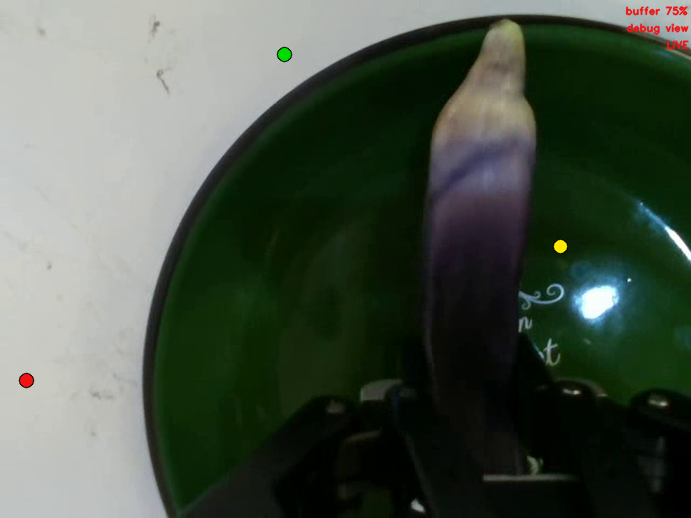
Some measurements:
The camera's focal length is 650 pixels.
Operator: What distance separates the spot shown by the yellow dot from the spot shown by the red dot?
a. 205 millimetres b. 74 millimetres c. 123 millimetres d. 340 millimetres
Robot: a.
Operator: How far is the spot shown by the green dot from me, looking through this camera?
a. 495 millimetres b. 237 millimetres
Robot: b.
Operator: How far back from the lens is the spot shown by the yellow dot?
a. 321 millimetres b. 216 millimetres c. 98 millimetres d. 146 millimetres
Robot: b.
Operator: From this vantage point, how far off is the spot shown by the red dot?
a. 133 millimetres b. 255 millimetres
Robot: b.
